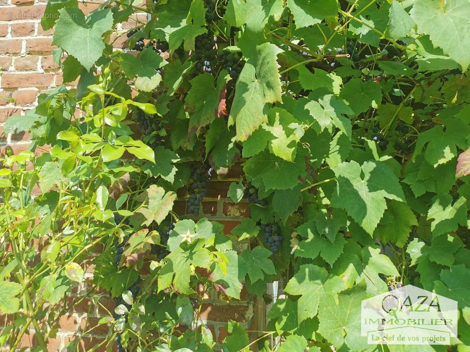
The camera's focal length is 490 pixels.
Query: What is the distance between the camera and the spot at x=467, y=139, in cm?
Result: 149.8 cm
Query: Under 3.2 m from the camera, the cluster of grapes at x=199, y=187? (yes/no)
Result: Yes
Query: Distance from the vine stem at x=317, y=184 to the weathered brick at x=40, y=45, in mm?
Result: 1323 mm
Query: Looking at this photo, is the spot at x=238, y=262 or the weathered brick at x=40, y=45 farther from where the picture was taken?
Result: The weathered brick at x=40, y=45
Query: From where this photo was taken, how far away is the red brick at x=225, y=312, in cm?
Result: 179.5 cm
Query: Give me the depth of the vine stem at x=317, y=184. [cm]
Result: 156.6 cm
